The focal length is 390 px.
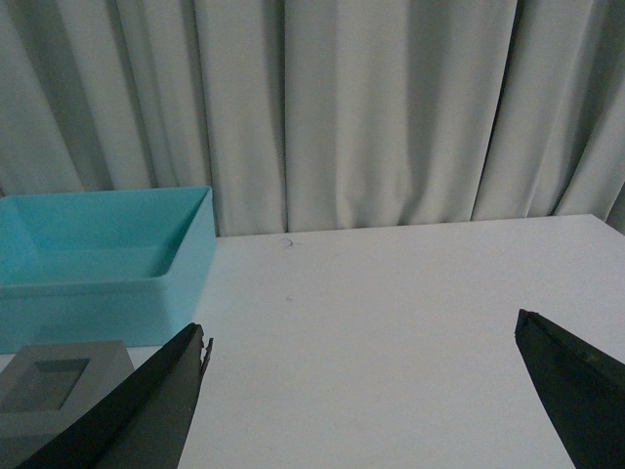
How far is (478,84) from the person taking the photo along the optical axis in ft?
1.821

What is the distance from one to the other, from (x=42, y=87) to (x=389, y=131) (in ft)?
1.629

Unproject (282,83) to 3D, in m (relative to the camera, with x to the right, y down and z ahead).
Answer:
(-0.044, -0.225, 0.561)

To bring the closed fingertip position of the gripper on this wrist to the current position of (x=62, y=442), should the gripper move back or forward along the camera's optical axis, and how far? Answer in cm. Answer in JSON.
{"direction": "back", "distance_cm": 3.7}

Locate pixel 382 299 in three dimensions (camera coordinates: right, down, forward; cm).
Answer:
(9.3, 8.1, 52.5)

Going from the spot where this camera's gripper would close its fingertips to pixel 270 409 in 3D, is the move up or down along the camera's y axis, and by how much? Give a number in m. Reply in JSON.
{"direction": "down", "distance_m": 0.148}

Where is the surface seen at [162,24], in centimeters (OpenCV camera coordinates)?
(-18.7, -26.7, 48.0)

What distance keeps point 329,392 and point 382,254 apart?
270mm

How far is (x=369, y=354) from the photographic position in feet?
1.455

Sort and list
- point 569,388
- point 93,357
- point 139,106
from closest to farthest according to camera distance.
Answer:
point 569,388 → point 93,357 → point 139,106

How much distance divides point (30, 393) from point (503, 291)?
544mm

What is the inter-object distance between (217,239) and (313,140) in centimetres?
23.8

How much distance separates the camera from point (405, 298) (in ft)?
1.724

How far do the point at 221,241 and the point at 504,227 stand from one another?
0.491 meters

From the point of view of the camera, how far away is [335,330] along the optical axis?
0.477 metres

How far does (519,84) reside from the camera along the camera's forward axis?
1.834ft

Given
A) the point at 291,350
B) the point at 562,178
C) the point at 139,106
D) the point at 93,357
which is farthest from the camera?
the point at 562,178

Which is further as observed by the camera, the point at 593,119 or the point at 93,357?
the point at 593,119

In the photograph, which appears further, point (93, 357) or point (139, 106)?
point (139, 106)

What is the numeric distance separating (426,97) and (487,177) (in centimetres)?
18.3

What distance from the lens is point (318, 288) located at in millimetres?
549

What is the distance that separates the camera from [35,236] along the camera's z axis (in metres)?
0.622

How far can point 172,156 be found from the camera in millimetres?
580

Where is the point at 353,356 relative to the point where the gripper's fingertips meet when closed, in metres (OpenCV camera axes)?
(0.038, 0.111, 0.342)

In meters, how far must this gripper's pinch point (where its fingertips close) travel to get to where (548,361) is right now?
0.048

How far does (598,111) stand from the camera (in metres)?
0.608

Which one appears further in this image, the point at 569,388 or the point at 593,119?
the point at 593,119
